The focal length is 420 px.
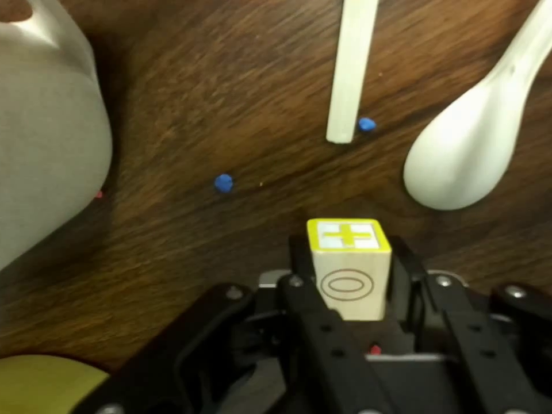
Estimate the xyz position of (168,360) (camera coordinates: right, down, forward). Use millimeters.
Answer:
(-24, 34, 93)

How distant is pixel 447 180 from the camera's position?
164 mm

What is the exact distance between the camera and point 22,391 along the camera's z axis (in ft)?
0.580

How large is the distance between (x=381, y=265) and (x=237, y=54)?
93 millimetres

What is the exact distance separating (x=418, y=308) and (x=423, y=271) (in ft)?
0.042

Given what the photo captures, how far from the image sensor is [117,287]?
200 millimetres

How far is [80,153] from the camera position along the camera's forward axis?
0.143 m

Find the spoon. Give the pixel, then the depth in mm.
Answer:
[459,152], 160 mm

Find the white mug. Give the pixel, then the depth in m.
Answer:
[7,152], 0.103 m

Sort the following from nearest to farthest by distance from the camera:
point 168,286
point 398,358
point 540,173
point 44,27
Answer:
point 398,358 < point 44,27 < point 540,173 < point 168,286

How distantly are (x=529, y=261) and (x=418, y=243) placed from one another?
4.6 cm

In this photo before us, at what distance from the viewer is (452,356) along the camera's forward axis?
0.304ft

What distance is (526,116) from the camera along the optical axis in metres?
0.156

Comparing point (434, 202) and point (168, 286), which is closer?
point (434, 202)

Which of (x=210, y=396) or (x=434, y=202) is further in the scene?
(x=434, y=202)

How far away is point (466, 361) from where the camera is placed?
0.284 ft

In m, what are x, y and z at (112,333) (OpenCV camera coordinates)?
(-0.082, 0.063, 0.210)

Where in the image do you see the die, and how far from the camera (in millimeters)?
[351,282], 156 millimeters

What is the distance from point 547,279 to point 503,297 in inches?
3.14

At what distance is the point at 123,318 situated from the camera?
0.206 metres
